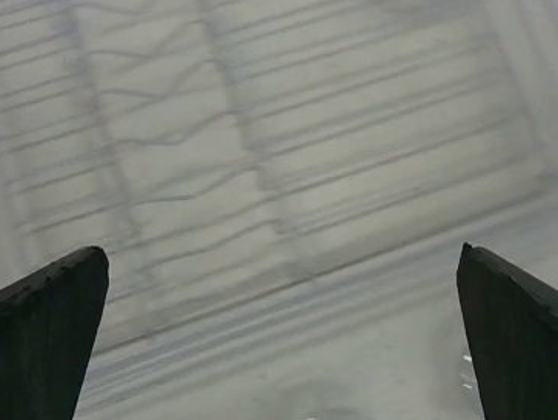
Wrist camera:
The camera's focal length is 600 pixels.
[request] What depth would a depth sensor at the camera report for pixel (477, 233)? Measure in cm. Digits only.
[reply] 43.1
[request] What depth would a depth sensor at the camera report for pixel (185, 48)? Measure in cm. Digits only.
[reply] 44.3
[request] What depth would a depth sensor at the camera report for pixel (71, 397)? Measure in cm. Digits only.
[reply] 13.3
[request] What depth would a depth sensor at the camera report for pixel (395, 220)? Measure in cm. Digits only.
[reply] 43.0
